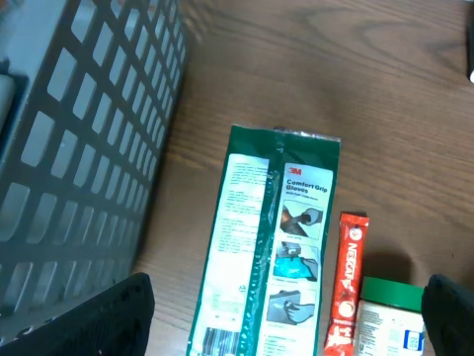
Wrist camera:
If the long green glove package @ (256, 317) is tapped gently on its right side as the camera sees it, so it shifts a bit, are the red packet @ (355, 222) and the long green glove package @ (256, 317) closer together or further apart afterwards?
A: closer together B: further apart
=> B
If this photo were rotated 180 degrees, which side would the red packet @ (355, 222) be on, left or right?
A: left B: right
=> A
